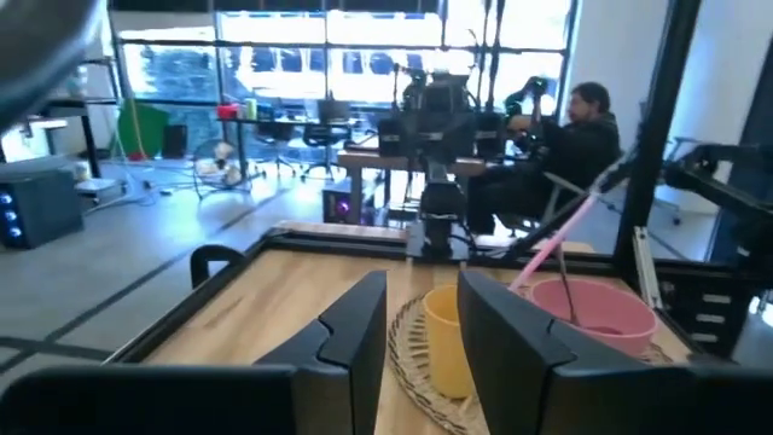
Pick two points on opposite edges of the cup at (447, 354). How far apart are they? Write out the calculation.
True size: about 12.6 cm
Opposite edges: (436, 287), (455, 398)
Size in pixels = sqrt((455 - 436)^2 + (398 - 287)^2) = 113 px
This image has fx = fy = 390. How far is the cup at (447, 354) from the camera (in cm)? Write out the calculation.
Distance = focal length * true size / size in pixels = 390 * 12.6 / 113 = 43.5 cm
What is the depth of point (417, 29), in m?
3.96
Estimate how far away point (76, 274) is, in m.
2.51
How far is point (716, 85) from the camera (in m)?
3.01
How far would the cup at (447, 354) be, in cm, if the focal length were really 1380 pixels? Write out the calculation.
Distance = focal length * true size / size in pixels = 1380 * 12.6 / 113 = 153.9 cm
